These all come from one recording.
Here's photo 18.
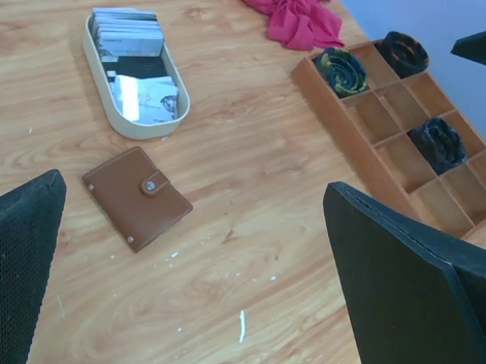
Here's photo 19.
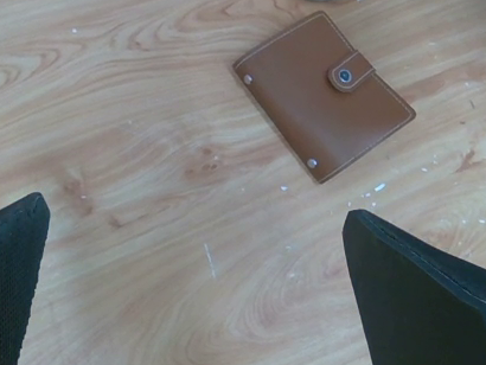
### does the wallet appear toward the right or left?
right

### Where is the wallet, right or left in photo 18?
left

